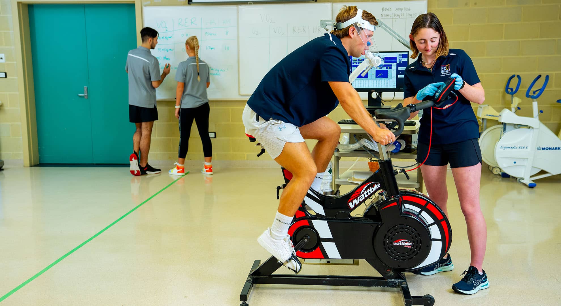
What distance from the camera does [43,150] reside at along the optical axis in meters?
6.08

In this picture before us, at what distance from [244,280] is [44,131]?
4.83 metres

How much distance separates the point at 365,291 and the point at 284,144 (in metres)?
0.91

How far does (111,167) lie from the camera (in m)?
5.88

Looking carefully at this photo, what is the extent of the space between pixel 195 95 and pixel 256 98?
317 cm

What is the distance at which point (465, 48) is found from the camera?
5219mm

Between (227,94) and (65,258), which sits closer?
(65,258)

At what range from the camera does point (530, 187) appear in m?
4.50

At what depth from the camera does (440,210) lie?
2154 millimetres

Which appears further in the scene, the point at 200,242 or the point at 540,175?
the point at 540,175

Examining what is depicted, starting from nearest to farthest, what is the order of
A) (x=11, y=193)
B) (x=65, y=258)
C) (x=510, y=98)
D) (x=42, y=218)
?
1. (x=65, y=258)
2. (x=42, y=218)
3. (x=11, y=193)
4. (x=510, y=98)

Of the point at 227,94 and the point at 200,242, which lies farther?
the point at 227,94

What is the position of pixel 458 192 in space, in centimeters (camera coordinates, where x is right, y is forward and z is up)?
(93, 227, -21)

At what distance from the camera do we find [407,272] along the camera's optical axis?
8.36 ft

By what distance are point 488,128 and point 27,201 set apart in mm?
4911

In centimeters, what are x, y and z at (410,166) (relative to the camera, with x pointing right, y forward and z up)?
(92, 309, -10)

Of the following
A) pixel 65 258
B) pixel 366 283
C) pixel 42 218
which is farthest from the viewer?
pixel 42 218

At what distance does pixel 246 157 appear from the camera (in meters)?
5.75

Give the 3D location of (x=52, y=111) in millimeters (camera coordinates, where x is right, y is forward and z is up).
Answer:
(-3141, 5996, 573)

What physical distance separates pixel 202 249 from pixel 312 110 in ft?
4.39

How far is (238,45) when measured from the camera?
545 cm

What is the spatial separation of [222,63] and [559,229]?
4.00 metres

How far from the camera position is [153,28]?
5.50 metres
